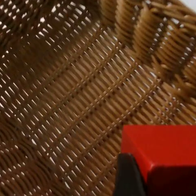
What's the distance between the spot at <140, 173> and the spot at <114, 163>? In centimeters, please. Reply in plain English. Going straight from the spot at <140, 173> to the spot at <114, 163> covers 16.6cm.
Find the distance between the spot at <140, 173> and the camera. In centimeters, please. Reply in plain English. The spot at <140, 173> lies at roughly 9.8cm from the camera.
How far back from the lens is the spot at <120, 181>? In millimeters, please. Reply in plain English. The spot at <120, 181> lies at roughly 91mm from the camera.
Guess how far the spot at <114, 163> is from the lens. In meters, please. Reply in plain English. In this image, the depth of the spot at <114, 163> is roughly 0.260m.
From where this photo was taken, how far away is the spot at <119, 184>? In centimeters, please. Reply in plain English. From the viewpoint of this photo, the spot at <119, 184> is 8.8cm away.
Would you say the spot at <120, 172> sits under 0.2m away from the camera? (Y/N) Y
